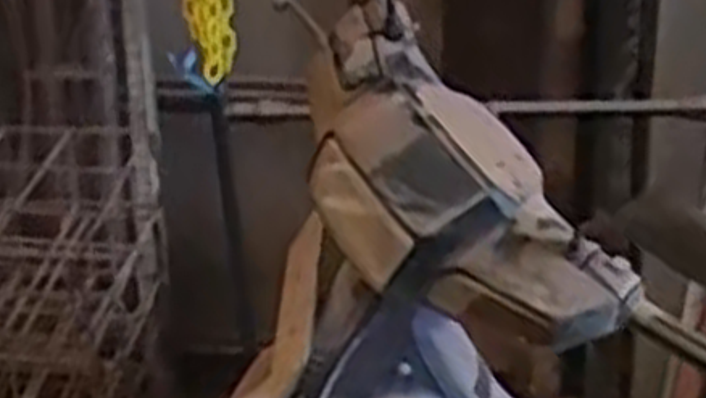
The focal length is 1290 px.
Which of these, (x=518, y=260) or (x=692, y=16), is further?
(x=692, y=16)

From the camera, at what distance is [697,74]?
2.274 m

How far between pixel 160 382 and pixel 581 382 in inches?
32.57

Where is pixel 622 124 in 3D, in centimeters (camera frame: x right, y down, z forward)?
(45.7, -12.6, 222.2)

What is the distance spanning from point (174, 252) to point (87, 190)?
8.86 inches

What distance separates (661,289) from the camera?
2.313 metres

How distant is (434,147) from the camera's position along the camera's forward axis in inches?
49.27

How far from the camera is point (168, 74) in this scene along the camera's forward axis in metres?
2.369

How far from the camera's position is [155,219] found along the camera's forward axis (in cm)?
230.7

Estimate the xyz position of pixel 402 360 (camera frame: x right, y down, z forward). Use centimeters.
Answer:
(5.5, 18.3, 147.2)

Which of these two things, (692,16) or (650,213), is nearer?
(650,213)

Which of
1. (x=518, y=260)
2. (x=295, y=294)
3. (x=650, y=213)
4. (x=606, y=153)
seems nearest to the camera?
(x=650, y=213)

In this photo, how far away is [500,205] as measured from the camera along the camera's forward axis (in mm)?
1244

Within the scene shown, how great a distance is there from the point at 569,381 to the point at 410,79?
54.56 inches

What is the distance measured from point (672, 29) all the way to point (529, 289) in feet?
3.766

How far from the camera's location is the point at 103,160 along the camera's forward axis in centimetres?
234.5

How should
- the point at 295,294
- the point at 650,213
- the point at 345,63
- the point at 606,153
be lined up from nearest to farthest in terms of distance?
the point at 650,213
the point at 345,63
the point at 295,294
the point at 606,153

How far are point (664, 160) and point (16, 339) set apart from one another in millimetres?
1149

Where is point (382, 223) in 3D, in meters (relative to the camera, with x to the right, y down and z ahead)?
(0.030, 0.024, 1.301)

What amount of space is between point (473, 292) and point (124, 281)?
977 mm

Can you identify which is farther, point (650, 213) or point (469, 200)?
point (469, 200)

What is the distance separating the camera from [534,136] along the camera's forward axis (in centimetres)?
217.1

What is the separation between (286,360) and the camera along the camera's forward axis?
5.021ft
